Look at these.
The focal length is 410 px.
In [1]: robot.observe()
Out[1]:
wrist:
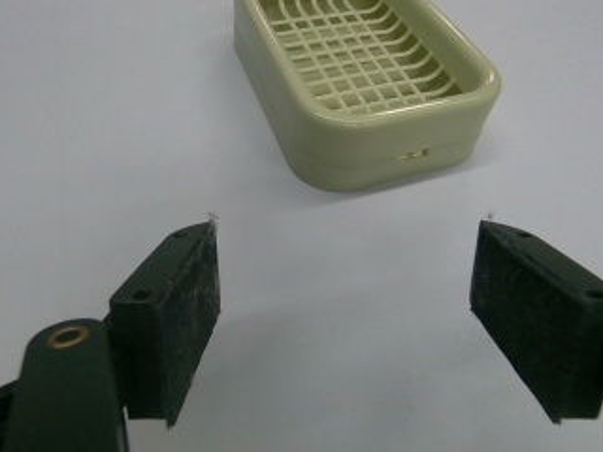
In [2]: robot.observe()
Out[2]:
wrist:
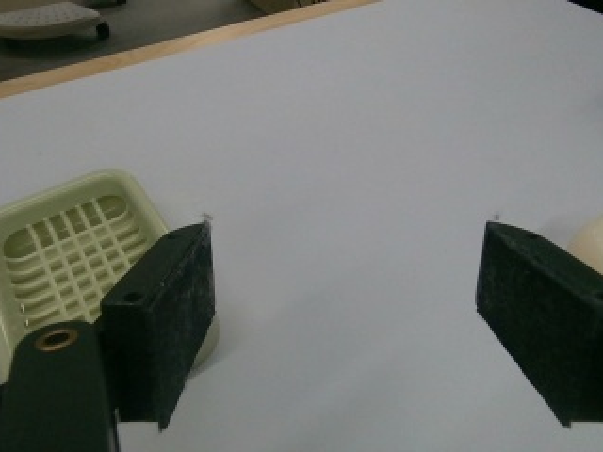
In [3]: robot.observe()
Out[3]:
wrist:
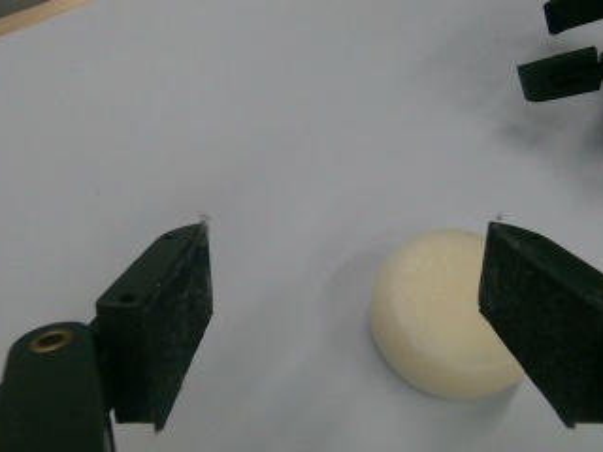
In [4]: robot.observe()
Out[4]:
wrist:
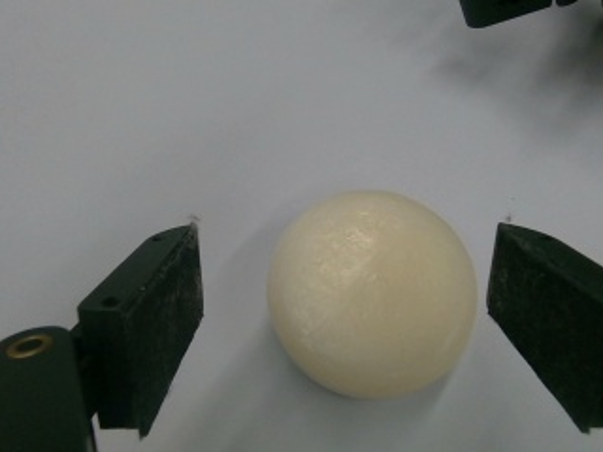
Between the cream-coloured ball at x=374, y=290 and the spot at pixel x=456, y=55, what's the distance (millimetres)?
170
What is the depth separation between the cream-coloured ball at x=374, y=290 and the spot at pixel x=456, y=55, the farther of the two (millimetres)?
106
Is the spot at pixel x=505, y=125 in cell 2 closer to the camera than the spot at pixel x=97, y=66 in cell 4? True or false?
False.
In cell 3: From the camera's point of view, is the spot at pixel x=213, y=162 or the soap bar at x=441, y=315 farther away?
spot at pixel x=213, y=162
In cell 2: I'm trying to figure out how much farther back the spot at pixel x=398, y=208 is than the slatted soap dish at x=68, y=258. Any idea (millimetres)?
49
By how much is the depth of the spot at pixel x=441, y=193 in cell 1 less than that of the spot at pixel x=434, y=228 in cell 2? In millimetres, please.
89
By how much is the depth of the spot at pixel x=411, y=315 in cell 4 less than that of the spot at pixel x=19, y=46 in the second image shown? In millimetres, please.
1576
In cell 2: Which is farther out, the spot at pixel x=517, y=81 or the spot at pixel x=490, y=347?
spot at pixel x=517, y=81
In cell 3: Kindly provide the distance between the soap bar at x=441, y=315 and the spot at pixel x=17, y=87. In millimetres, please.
309
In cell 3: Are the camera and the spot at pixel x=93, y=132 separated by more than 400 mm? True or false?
False.
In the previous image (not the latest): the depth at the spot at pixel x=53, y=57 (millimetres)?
303
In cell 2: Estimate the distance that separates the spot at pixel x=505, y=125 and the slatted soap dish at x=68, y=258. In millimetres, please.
323
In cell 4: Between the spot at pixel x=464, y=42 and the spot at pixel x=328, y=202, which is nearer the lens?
spot at pixel x=328, y=202
